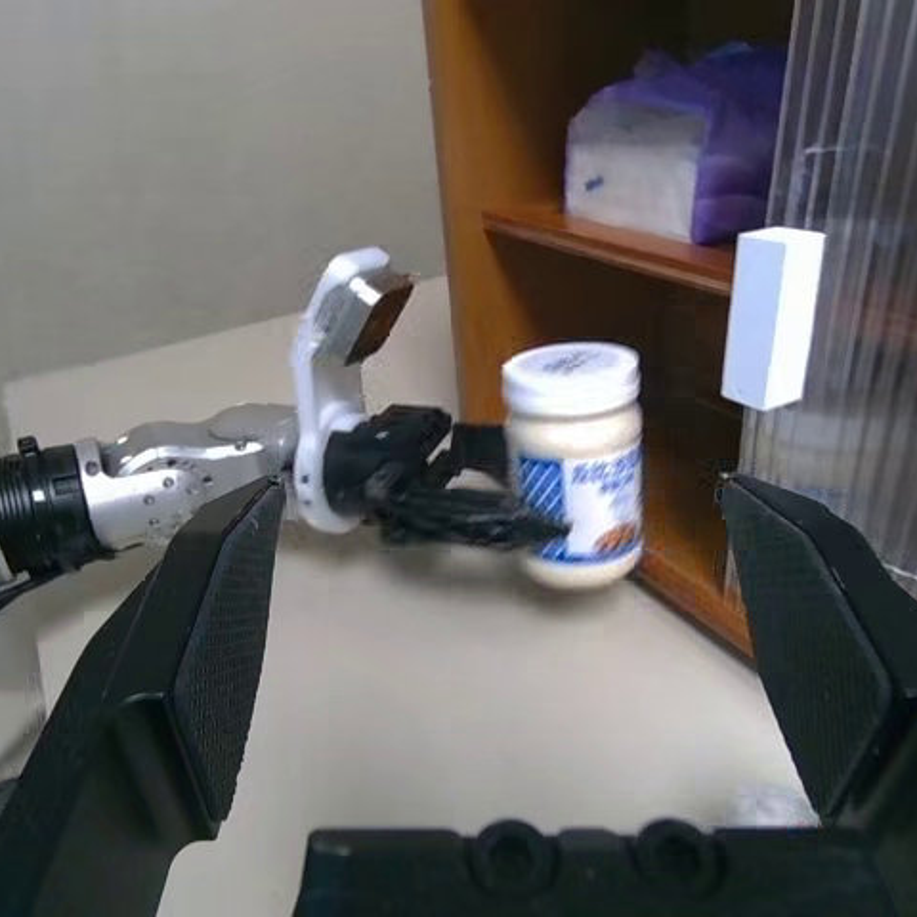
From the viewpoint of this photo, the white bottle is 294 mm away.
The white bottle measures 53 mm across.
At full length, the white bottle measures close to 105 mm.
